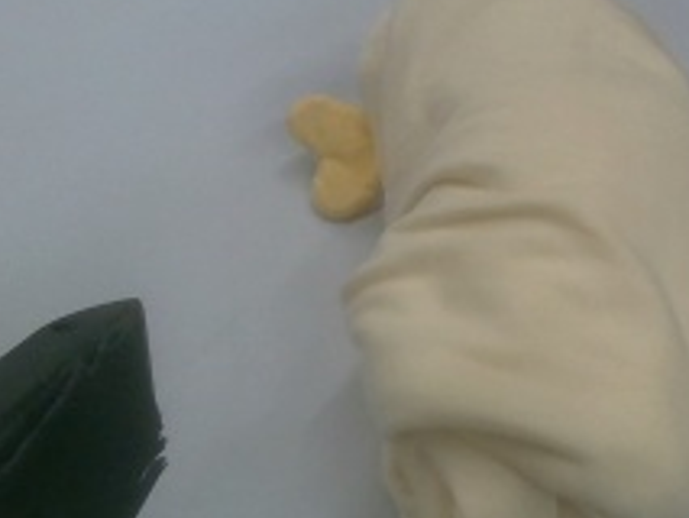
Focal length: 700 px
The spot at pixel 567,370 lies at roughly 14.0cm from the camera.
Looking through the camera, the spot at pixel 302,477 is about 19.2cm away.
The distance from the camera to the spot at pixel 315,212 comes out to 25.9cm.
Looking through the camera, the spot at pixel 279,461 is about 19.4cm away.
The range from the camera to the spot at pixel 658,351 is 14.5cm.
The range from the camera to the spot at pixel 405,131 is 21.2cm.
